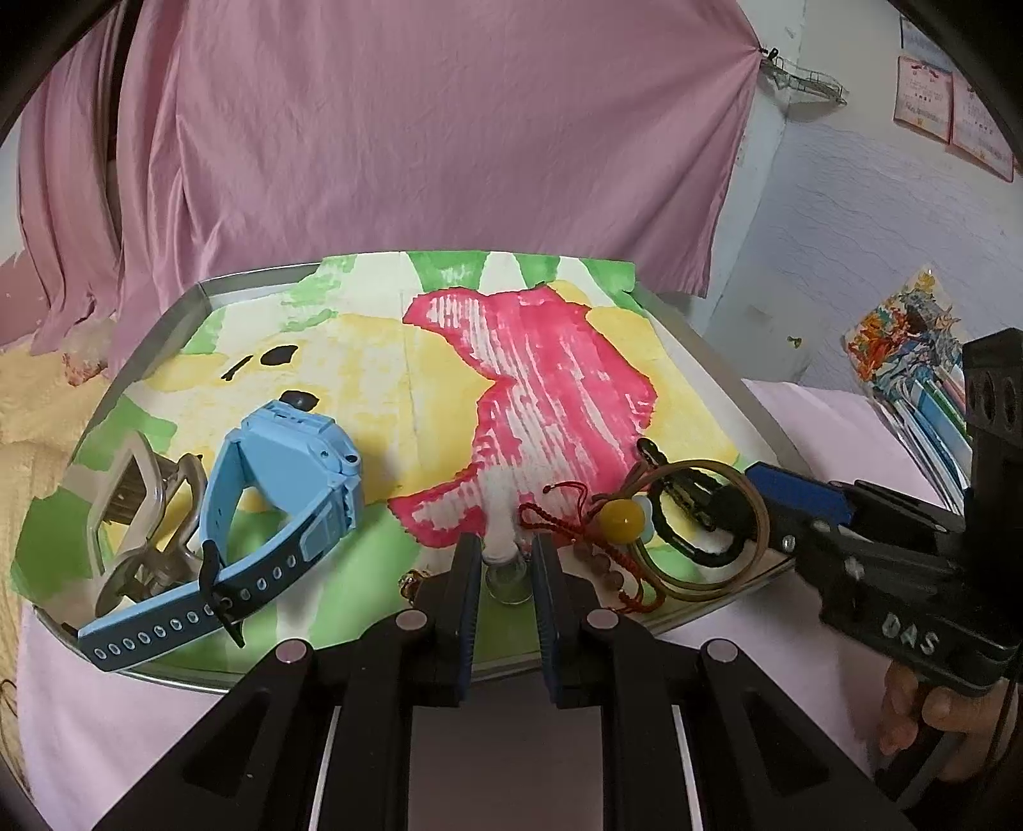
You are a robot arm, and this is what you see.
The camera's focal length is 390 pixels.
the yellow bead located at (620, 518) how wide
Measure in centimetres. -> 1.9 centimetres
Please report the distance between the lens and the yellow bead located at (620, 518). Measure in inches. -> 5.5 inches
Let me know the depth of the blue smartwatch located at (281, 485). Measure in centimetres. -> 12.1 centimetres
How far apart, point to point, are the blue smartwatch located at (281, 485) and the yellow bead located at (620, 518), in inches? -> 4.8 inches
